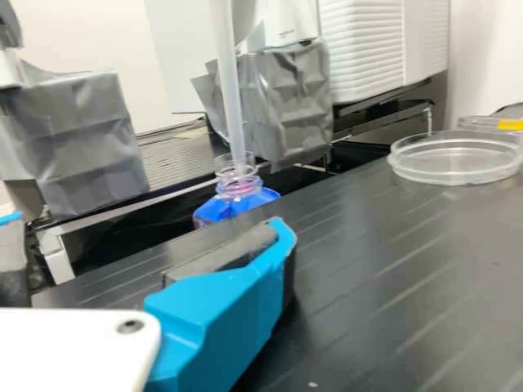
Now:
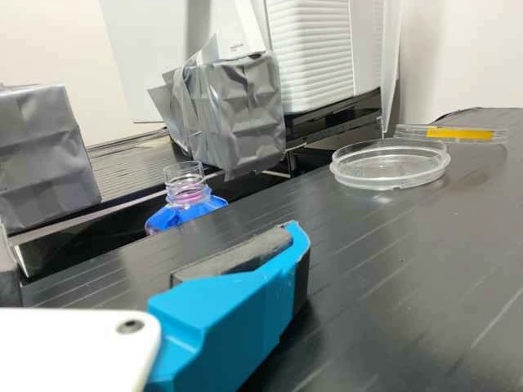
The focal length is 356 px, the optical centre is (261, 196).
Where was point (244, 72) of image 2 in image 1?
[294, 59]
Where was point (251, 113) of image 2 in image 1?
[299, 102]
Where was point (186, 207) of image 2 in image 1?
[237, 199]
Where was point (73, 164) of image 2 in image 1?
[124, 152]
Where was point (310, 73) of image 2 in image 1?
[360, 62]
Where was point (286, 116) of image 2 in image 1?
[334, 106]
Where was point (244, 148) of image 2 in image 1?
[291, 139]
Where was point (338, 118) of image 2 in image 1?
[383, 109]
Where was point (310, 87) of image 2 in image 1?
[359, 77]
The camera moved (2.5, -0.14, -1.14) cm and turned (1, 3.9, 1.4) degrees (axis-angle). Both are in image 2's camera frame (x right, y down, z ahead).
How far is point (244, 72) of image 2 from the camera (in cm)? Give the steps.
Match in image 1: (294, 59)
Lens distortion: small
Corrected for the turn = (294, 59) rotated by (-1, -3.9, -1.4) degrees = (266, 66)
Parallax in x = 266 - 244 = 22 px
Pixels from centre = 266 - 261 = 5 px
Depth = (focal length × move right - pixels from centre × move ahead) / parallax = (356 × 2.5 - 5 × (-1.14)) / 22 = (890 - (-5.7)) / 22 = 895.7 / 22 = 40.7 cm
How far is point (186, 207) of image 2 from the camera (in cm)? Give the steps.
Match in image 1: (237, 199)
Lens distortion: small
Corrected for the turn = (237, 199) rotated by (-1, -3.9, -1.4) degrees = (213, 206)
Parallax in x = 213 - 186 = 27 px
Pixels from centre = 213 - 261 = -48 px
Depth = (focal length × move right - pixels from centre × move ahead) / parallax = (356 × 2.5 - (-48) × (-1.14)) / 27 = (890 - 54.72) / 27 = 835.28 / 27 = 30.9 cm
